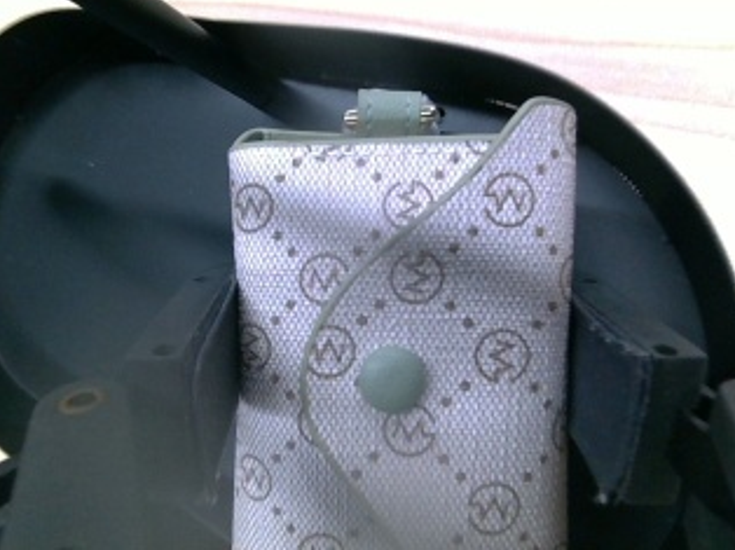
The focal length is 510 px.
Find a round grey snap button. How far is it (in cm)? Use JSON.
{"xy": [394, 368], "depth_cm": 7.9}
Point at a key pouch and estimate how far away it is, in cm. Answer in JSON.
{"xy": [403, 230], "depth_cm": 7.9}
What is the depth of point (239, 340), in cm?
8.8
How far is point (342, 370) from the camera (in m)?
0.081
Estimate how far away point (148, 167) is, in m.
0.192
